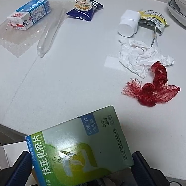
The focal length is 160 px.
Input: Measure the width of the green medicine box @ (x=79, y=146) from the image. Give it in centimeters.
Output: Looks like 4.8 cm.
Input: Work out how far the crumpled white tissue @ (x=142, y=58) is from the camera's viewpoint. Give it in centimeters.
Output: 25.6 cm or so.
